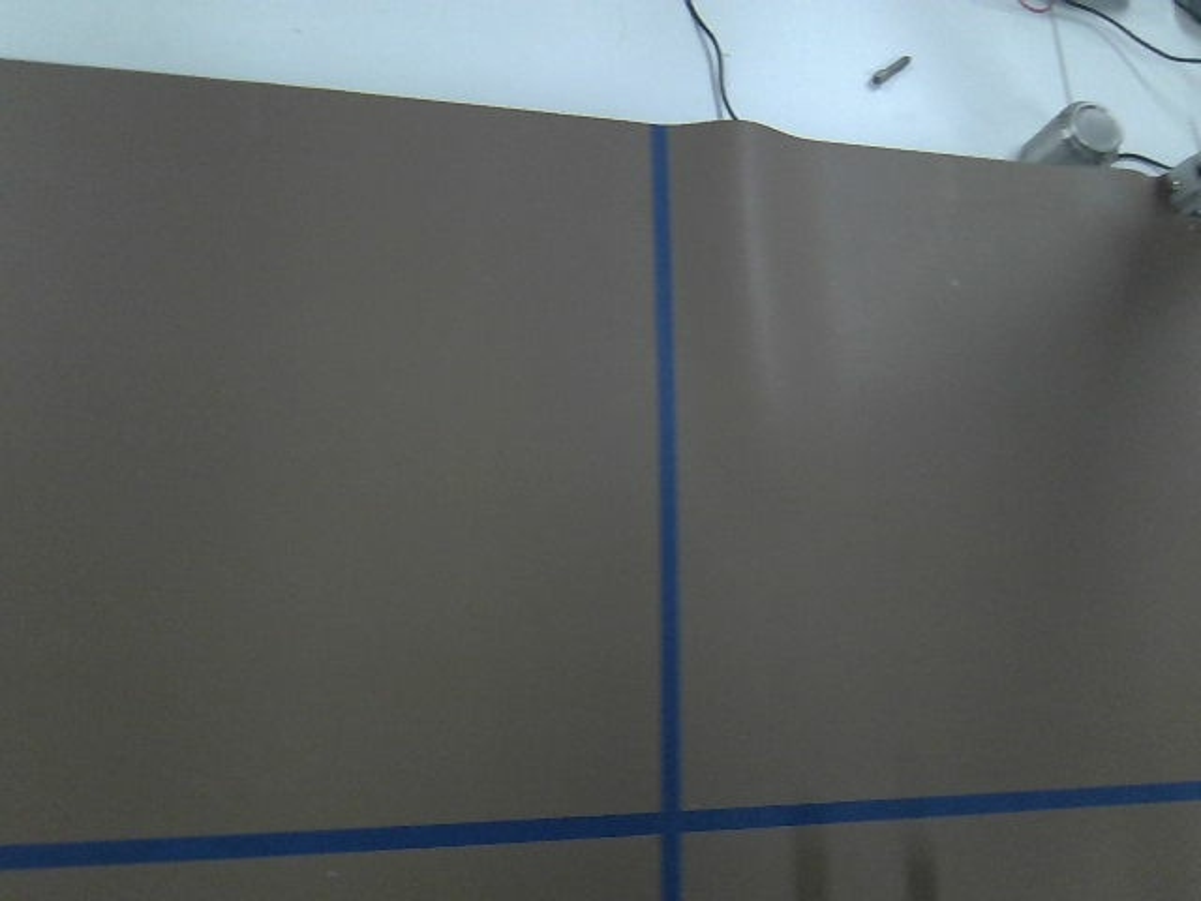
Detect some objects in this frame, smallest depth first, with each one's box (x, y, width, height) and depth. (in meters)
- small gray metal piece: [1163, 152, 38, 66]; 0.592 m
- silver metal cylinder: [1019, 101, 103, 64]; 0.679 m

